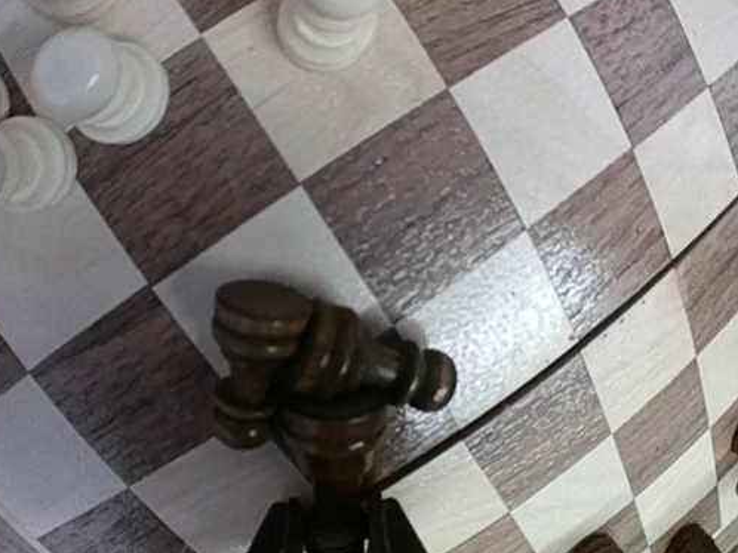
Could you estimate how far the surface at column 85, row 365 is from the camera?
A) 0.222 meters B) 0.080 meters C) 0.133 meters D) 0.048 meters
B) 0.080 meters
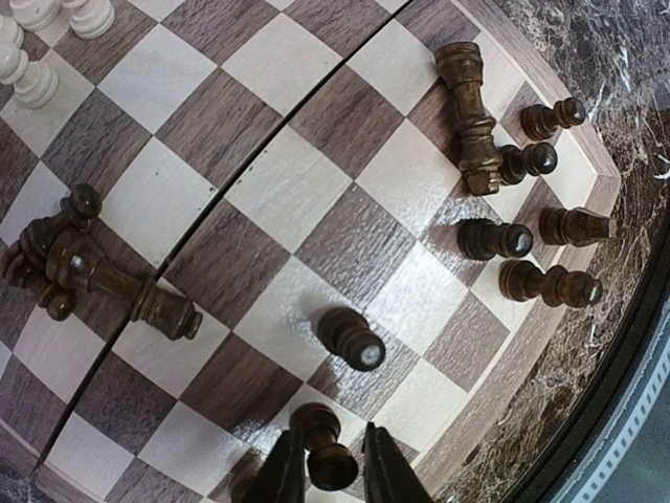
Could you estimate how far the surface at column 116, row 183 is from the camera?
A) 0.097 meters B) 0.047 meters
A) 0.097 meters
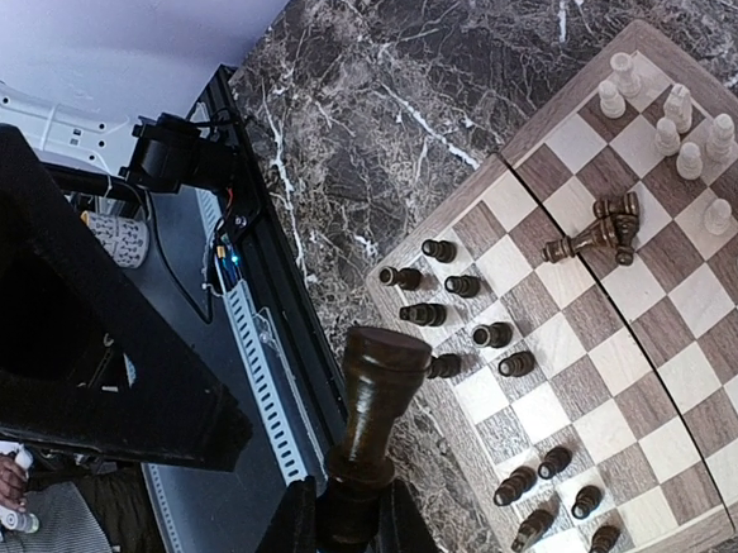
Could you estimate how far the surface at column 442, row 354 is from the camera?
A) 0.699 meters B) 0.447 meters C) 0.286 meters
C) 0.286 meters
